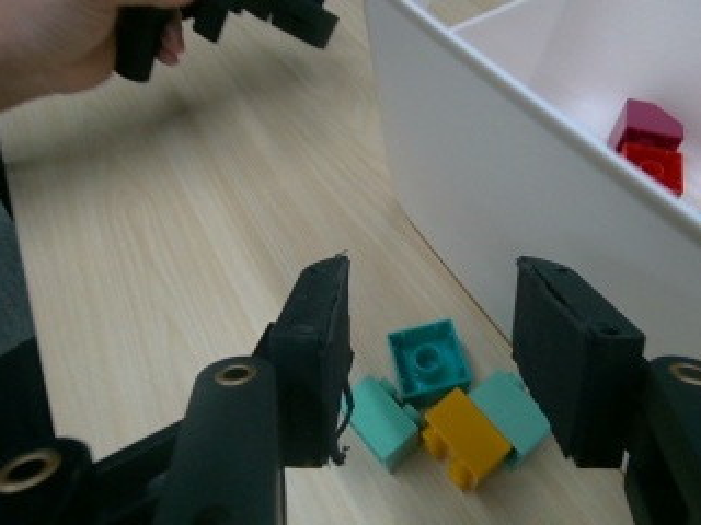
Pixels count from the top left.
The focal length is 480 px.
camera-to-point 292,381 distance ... 75mm.
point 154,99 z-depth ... 397mm.
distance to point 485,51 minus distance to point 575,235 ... 133mm.
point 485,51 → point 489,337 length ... 160mm.
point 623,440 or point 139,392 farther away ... Point 139,392.
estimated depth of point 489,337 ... 238mm.
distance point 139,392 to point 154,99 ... 250mm.
